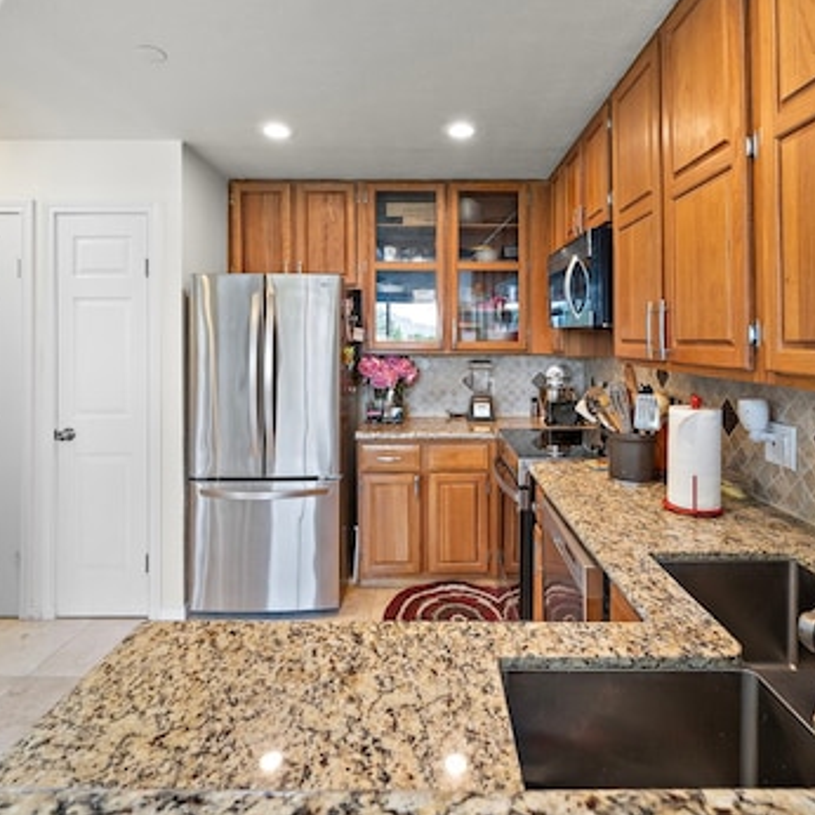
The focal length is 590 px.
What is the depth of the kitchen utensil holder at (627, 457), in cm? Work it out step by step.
Opposite edges: (605, 452), (657, 452)
True size ~ 18.5 cm
Apparent size = 657 - 605 = 52 px
Depth = focal length * true size / apparent size = 590 * 18.5 / 52 = 209.9 cm
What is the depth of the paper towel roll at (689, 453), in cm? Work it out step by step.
Opposite edges: (694, 405), (692, 515)
True size ~ 31.5 cm
Apparent size = sqrt((694 - 692)**2 + (515 - 405)**2) = 110 px
Depth = focal length * true size / apparent size = 590 * 31.5 / 110 = 169.0 cm
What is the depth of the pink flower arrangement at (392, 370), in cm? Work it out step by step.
Opposite edges: (358, 370), (419, 374)
True size ~ 38.8 cm
Apparent size = sqrt((419 - 358)**2 + (374 - 370)**2) = 61 px
Depth = focal length * true size / apparent size = 590 * 38.8 / 61 = 375.3 cm
